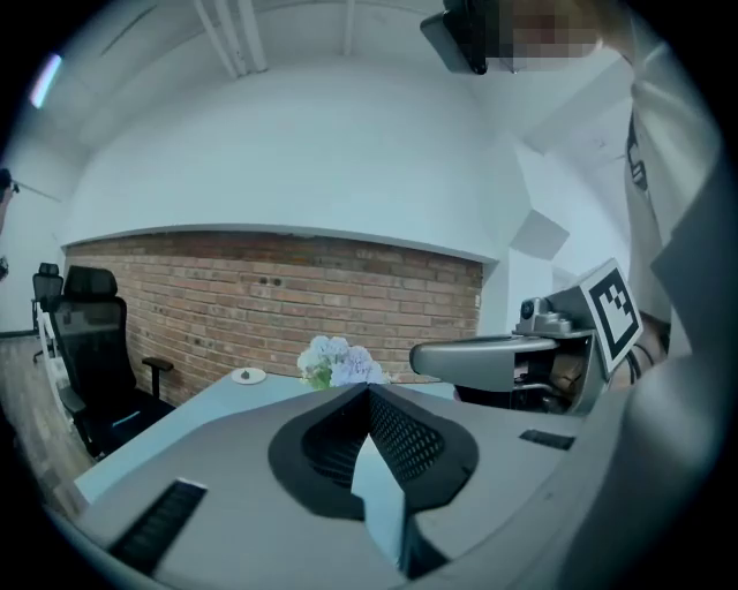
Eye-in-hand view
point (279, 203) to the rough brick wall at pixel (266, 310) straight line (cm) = 47
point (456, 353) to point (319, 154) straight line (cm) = 89
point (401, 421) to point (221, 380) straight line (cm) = 84
